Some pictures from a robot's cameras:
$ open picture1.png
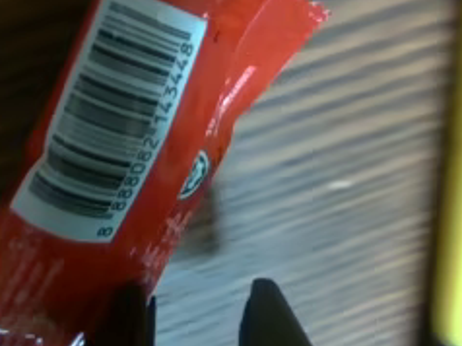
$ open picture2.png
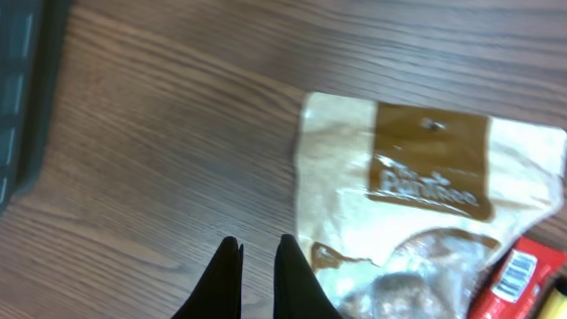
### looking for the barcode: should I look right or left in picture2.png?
Right.

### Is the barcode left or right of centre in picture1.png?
Left.

